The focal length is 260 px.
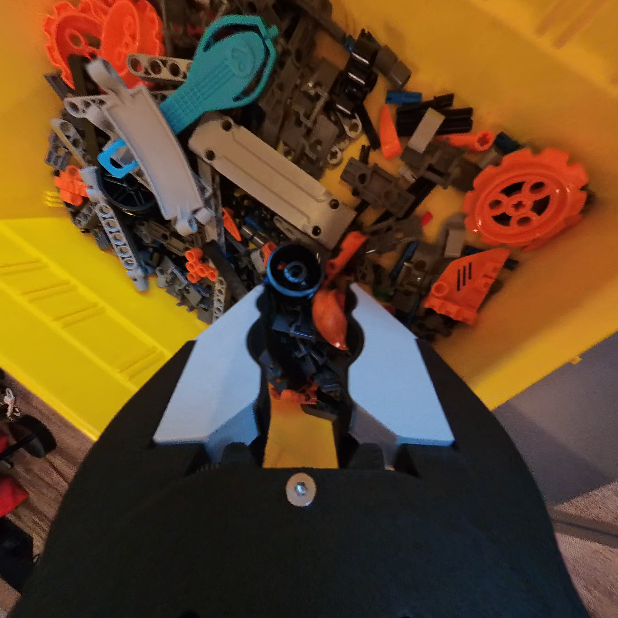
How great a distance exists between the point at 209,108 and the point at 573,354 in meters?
0.180

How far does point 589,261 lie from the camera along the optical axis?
0.096m

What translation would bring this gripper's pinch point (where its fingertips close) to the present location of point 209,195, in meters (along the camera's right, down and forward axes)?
(-0.053, -0.047, -0.014)

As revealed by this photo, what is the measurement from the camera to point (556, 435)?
15.6 cm

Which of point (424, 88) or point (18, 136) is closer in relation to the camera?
point (424, 88)

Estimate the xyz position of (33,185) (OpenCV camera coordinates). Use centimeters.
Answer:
(-17.8, -8.0, 16.8)

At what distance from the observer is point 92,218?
0.172m

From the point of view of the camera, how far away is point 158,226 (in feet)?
0.539

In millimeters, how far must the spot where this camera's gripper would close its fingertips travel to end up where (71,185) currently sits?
161

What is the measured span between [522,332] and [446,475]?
7.8cm

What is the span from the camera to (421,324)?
0.491 ft

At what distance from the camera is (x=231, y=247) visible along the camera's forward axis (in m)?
0.164

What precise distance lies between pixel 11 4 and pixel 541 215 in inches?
10.04

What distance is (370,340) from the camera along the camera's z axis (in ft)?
0.303

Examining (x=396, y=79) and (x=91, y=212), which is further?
(x=91, y=212)

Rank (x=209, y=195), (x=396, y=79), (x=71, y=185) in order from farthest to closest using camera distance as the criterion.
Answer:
(x=71, y=185)
(x=209, y=195)
(x=396, y=79)

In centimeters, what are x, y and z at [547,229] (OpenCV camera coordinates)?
(9.7, -3.3, 10.6)

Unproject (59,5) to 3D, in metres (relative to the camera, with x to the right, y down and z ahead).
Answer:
(-0.123, -0.149, 0.128)

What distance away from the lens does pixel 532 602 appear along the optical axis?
0.038 m

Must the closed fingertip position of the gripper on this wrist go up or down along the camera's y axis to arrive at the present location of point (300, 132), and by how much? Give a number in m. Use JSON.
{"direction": "up", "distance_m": 0.074}

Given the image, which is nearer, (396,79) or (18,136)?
(396,79)

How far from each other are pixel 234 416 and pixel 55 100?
21.4 centimetres

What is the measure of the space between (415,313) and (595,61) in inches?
4.24

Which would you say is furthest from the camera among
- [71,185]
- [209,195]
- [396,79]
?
[71,185]

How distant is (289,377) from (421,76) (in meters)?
0.157

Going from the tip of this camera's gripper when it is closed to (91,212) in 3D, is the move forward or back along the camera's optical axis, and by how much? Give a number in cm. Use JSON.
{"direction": "forward", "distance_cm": 1.9}

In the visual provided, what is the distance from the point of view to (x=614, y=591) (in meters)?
1.005
